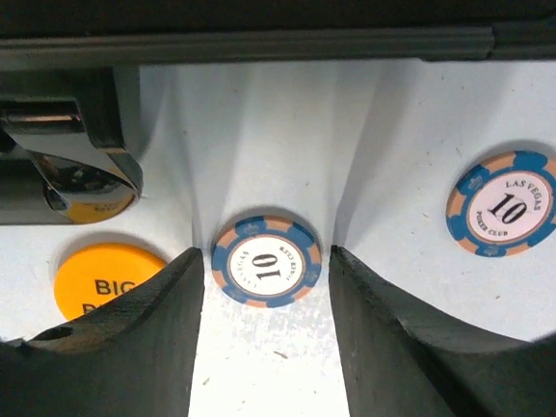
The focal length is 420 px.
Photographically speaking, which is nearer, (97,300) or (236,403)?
(97,300)

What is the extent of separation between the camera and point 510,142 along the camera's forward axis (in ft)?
0.43

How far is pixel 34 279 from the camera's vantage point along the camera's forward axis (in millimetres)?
154

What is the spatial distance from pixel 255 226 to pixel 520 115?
0.294 feet

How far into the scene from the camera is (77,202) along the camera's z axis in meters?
0.11

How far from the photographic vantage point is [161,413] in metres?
0.09

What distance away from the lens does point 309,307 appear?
16.4 centimetres

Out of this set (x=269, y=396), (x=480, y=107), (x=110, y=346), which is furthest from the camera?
(x=269, y=396)

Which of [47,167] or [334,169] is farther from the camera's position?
[334,169]

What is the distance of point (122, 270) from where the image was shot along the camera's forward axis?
150 mm

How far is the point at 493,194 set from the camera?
0.451ft

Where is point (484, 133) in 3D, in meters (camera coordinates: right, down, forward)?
(0.064, -0.023, 0.130)

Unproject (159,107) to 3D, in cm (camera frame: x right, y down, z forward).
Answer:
(-3.6, -3.0, 12.3)

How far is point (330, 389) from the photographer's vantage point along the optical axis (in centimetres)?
18.8

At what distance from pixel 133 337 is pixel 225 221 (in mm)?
75

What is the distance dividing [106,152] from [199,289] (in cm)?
6.2

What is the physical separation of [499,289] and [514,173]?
51 millimetres

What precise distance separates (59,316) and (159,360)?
0.10 m

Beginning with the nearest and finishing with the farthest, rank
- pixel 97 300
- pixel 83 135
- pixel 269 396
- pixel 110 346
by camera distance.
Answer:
1. pixel 110 346
2. pixel 83 135
3. pixel 97 300
4. pixel 269 396

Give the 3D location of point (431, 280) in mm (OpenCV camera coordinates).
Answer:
(58, 27, 158)

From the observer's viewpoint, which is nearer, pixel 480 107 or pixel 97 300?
pixel 480 107

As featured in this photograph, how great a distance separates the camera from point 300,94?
0.402 feet

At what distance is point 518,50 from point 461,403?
55 millimetres
